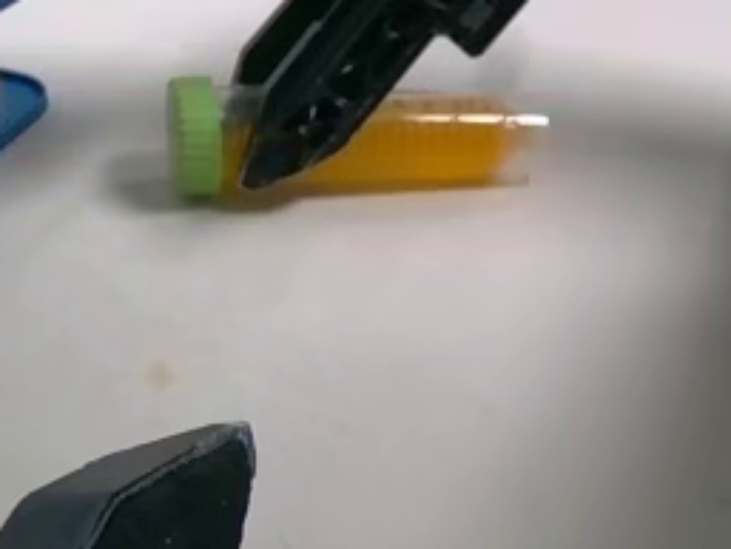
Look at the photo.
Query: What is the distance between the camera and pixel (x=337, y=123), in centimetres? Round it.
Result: 33
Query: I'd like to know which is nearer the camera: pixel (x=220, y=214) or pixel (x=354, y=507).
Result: pixel (x=354, y=507)
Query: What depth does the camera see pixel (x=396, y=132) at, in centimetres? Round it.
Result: 35
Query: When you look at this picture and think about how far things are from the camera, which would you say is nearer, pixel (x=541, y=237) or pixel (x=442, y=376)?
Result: pixel (x=442, y=376)
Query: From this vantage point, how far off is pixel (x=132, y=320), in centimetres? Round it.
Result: 30
